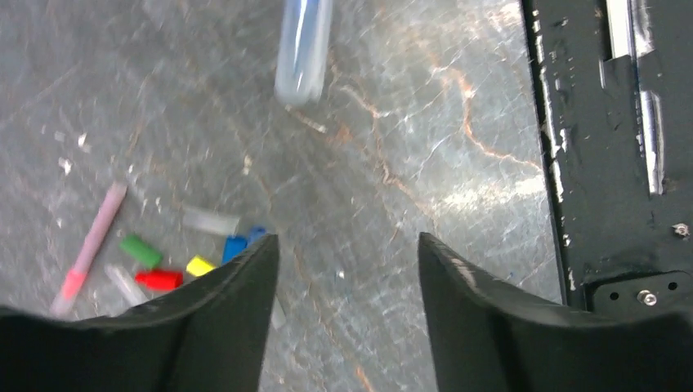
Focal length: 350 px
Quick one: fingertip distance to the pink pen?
27 cm
